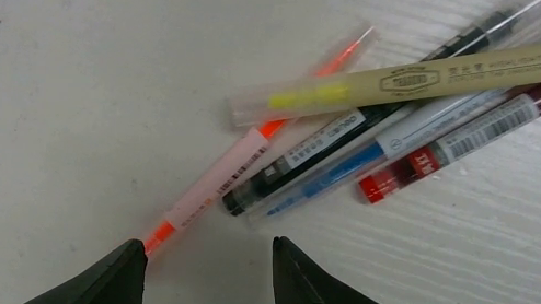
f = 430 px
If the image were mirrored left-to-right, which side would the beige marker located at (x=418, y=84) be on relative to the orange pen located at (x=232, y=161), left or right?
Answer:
left
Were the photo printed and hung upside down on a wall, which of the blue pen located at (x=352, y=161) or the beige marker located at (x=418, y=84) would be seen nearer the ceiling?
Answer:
the blue pen
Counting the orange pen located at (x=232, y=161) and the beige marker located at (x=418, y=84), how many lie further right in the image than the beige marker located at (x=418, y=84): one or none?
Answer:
none
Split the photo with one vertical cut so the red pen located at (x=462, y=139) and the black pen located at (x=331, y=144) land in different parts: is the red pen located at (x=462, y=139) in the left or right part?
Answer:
right
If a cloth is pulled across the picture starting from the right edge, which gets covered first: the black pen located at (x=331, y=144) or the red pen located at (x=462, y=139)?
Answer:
the red pen
